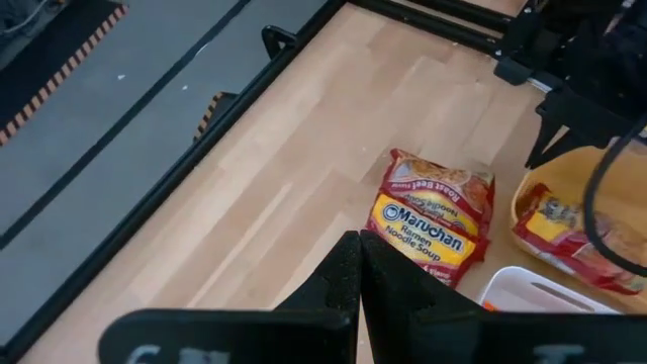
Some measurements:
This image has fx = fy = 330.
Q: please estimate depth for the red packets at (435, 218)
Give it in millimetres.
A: 381 mm
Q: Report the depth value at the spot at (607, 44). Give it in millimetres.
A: 286 mm
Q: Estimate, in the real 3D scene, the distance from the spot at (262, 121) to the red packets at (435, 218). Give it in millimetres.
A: 331 mm
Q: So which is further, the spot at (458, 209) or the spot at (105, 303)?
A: The spot at (105, 303)
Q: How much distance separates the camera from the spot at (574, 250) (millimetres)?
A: 328 mm
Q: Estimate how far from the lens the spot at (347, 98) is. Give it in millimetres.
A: 547 mm
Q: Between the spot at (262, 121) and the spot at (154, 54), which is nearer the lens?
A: The spot at (262, 121)
